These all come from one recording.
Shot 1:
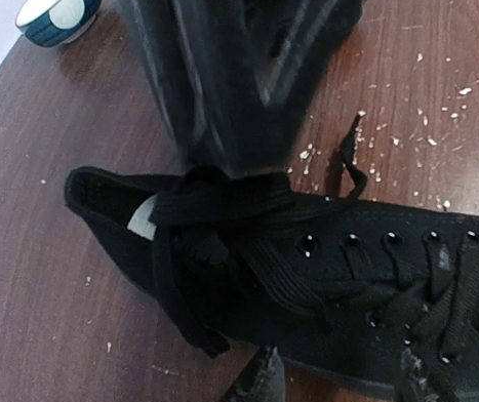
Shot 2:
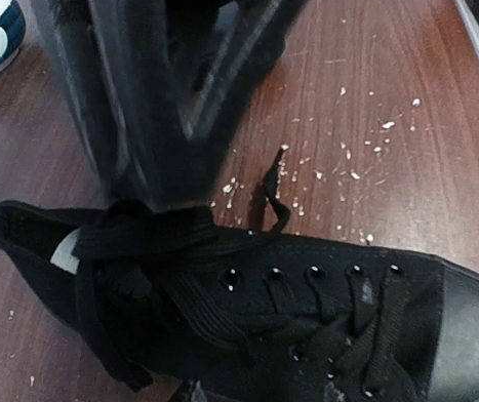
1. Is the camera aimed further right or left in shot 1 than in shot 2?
left
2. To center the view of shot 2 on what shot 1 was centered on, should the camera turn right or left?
left
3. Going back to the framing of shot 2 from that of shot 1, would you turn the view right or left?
right
